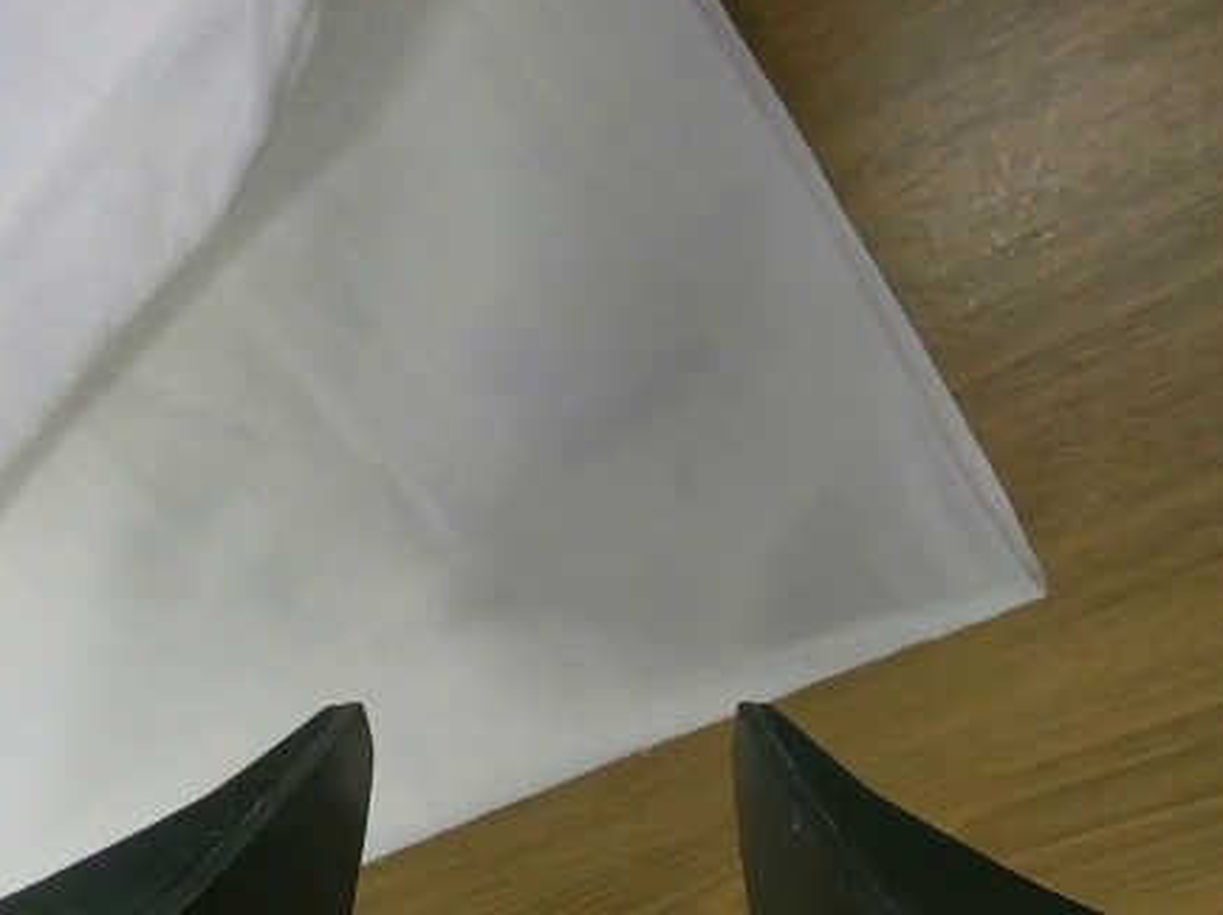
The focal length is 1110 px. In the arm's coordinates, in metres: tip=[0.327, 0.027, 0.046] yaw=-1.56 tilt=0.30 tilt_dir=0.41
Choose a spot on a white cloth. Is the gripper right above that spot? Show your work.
White cloth: at (532, 433)
Where the gripper would land: (577, 589)
Offset right in the picture ≈ -0.007 m
Offset up in the picture ≈ 0.028 m
Picture right, in the arm's axes = (cos(yaw), sin(yaw)) = (cos(-1.56), sin(-1.56)) = (0.011, -1.000)
Picture up, in the arm's axes = (-sin(yaw), cos(yaw)) = (1.000, 0.011)
Move = offset right × picture right + offset up × picture up = -0.007 × (0.011, -1.000) + 0.028 × (1.000, 0.011) = (0.028, 0.007) m
New position = tip + move = (0.327, 0.027) + (0.028, 0.007) = (0.355, 0.034) m
Length of the move = √(0.028² + 0.007²) = 0.029 m
Lined up (within 0.02 m)? 0.029 ≥ 0.02, so no
